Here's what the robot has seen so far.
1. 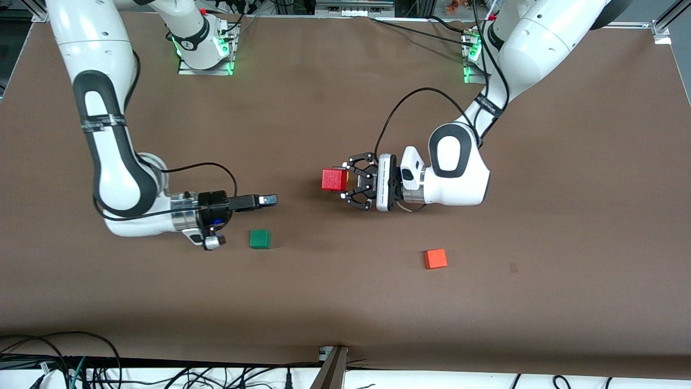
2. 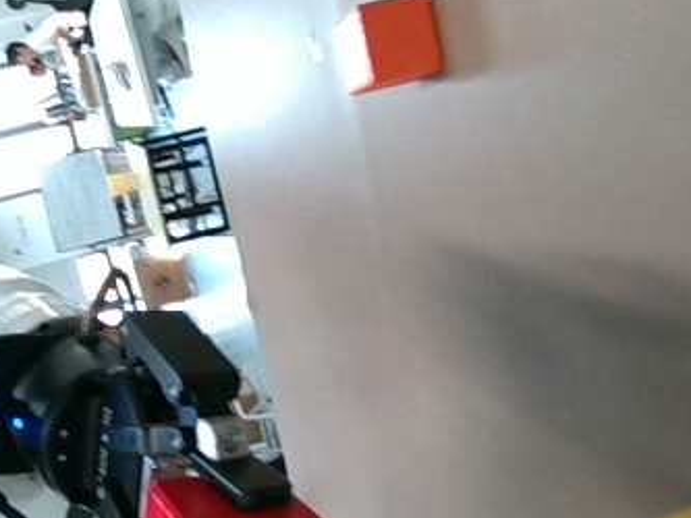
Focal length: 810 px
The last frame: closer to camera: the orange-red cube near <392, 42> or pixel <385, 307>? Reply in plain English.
The orange-red cube near <392, 42> is the nearer one.
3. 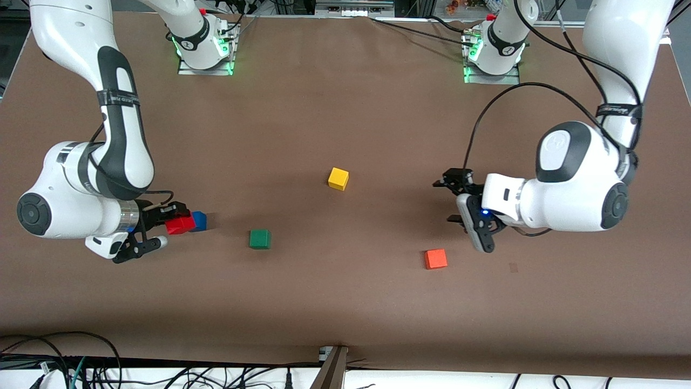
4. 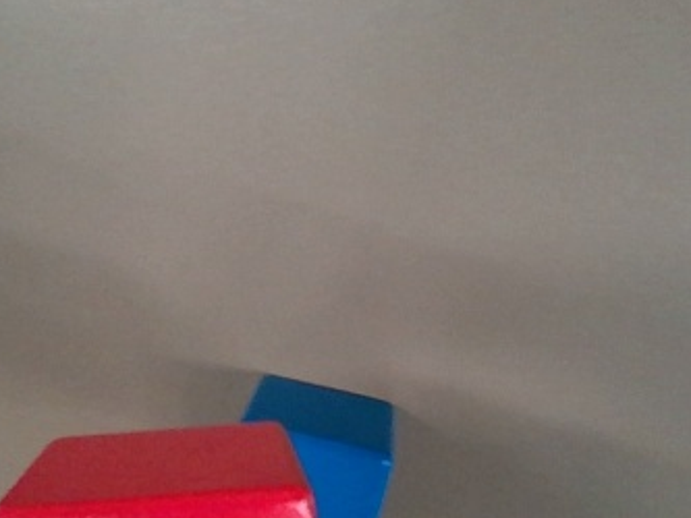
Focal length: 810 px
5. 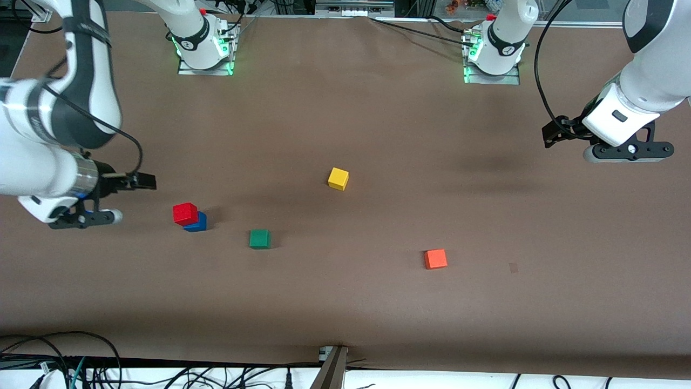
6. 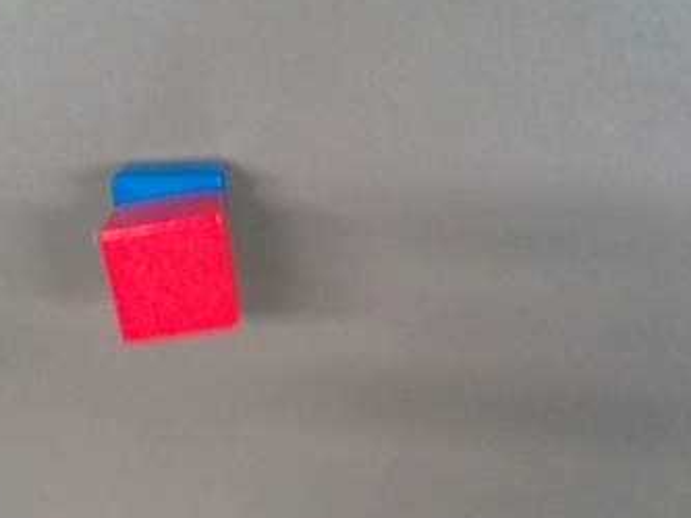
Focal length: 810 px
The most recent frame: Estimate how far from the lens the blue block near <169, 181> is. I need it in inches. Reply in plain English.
It's 14.1 inches away.
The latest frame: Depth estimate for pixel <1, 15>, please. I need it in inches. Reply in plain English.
I'd say 14.9 inches.
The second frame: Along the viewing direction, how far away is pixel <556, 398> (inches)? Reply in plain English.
Somewhere near 19.8 inches.
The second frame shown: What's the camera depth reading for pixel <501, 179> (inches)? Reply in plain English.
The depth is 20.0 inches.
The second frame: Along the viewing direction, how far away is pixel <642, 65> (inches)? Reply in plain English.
I'd estimate 14.7 inches.
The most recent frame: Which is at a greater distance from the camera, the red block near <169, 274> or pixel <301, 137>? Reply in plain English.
Farther: pixel <301, 137>
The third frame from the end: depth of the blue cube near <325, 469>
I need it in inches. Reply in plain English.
Around 9.7 inches.
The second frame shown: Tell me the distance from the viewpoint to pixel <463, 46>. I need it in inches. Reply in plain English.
That's 20.2 inches.
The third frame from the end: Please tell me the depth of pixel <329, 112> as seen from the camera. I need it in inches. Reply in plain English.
Looks like 10.9 inches.
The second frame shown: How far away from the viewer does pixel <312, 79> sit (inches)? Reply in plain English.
The camera is 31.6 inches from pixel <312, 79>.
